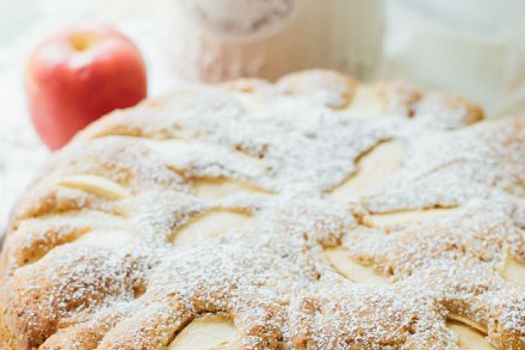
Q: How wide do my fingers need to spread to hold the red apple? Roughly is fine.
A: Approx. 7 centimeters
